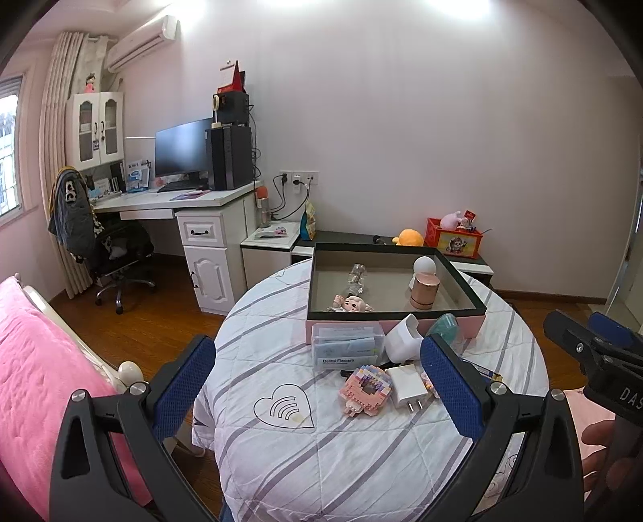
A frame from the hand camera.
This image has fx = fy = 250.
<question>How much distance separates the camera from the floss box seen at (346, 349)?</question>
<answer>~0.285 meters</answer>
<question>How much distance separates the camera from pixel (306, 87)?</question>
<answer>~1.238 meters</answer>
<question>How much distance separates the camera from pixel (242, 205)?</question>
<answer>~1.345 meters</answer>
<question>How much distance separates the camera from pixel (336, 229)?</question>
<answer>~1.617 meters</answer>
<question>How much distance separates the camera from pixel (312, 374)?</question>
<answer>~0.290 meters</answer>
